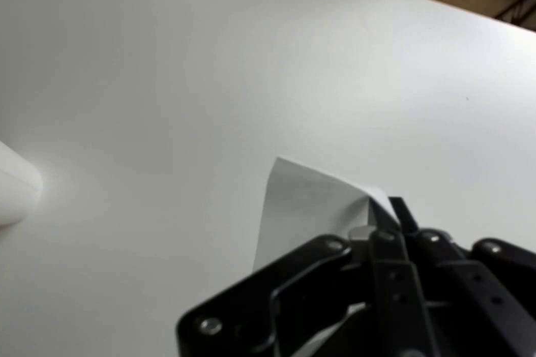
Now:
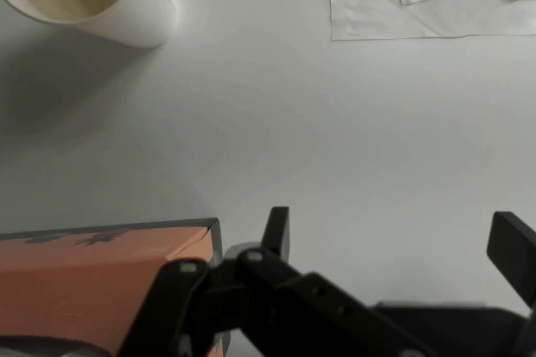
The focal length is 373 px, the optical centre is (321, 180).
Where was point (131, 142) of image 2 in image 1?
out of view
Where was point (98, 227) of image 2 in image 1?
out of view
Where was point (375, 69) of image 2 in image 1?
[248, 232]
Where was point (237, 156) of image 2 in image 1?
[93, 335]
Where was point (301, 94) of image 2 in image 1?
[172, 261]
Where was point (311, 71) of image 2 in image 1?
[183, 238]
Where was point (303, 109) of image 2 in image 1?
[173, 276]
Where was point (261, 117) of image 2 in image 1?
[125, 289]
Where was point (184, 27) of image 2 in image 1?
[46, 200]
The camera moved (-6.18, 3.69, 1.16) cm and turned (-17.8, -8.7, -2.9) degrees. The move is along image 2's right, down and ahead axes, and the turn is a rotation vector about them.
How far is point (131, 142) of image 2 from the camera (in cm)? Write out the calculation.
Match in image 1: out of view, so can't triangulate
Depth by eye: about 33.1 cm
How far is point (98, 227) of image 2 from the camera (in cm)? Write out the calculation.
Match in image 1: out of view, so can't triangulate
Depth by eye: about 33.4 cm
